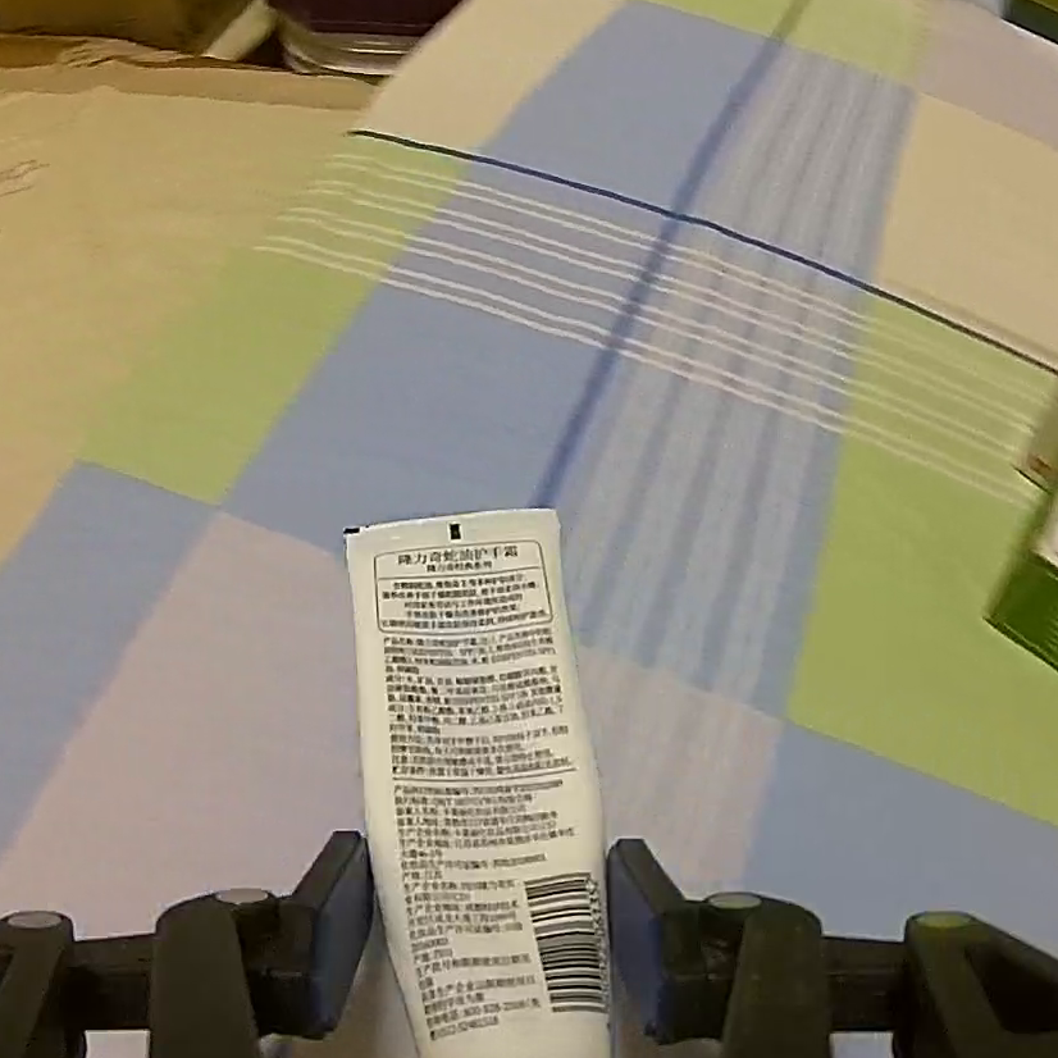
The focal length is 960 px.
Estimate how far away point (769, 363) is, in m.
0.28
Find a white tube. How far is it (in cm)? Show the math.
Pixel: (478, 765)
Edges: (366, 827), (600, 809)
Apparent size = sqrt((600 - 366)**2 + (827 - 809)**2) = 235 px
Real size ~ 4.1 cm
Distance from the camera = focal length * real size / apparent size = 960 * 4.1 / 235 = 16.7 cm
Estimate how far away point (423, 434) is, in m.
0.25
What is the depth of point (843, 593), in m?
0.23
